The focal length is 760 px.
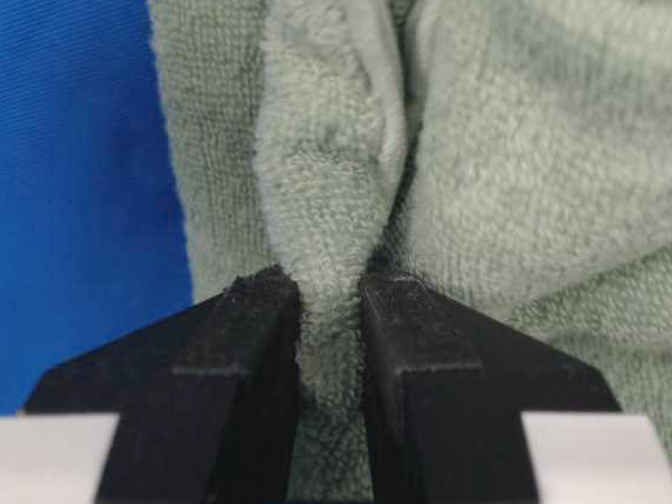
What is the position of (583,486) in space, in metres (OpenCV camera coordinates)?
(0.026, 0.025, 0.079)

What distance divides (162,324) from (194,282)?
63mm

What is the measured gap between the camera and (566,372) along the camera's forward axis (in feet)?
0.328

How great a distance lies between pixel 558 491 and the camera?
0.078 m

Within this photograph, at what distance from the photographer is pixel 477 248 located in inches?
5.05

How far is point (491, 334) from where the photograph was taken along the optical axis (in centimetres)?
10.8

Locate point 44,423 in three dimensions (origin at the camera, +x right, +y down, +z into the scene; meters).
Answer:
(-0.034, 0.020, 0.088)

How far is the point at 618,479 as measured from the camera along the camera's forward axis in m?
0.081

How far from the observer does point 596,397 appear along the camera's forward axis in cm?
9.5

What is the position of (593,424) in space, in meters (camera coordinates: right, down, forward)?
(0.030, 0.020, 0.090)

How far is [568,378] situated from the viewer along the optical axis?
9.9 cm

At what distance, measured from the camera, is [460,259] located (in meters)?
0.131

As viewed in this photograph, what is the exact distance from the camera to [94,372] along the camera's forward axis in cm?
9.9
